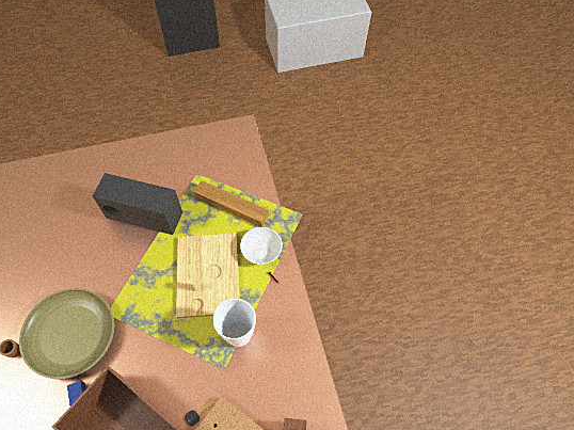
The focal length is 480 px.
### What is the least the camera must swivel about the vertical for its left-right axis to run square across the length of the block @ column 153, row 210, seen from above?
About 76 deg

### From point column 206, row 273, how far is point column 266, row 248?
About 5 inches

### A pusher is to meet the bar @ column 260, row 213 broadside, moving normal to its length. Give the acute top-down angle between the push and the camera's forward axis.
About 27 deg

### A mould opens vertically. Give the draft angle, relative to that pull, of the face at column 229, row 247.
About 90 deg

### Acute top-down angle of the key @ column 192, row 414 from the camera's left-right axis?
About 38 deg

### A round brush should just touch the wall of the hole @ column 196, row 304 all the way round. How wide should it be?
About 1 inch

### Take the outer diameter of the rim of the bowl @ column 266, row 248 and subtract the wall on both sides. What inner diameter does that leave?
About 3 inches

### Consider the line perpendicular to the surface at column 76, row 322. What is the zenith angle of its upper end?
About 0 deg

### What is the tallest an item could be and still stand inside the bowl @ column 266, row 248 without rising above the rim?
About 1 inch

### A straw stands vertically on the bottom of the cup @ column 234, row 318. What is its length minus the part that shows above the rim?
About 4 inches

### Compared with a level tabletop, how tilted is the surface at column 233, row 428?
About 0 deg

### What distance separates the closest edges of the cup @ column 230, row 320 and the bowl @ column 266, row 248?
About 4 inches

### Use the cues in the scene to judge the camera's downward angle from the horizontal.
About 59 deg

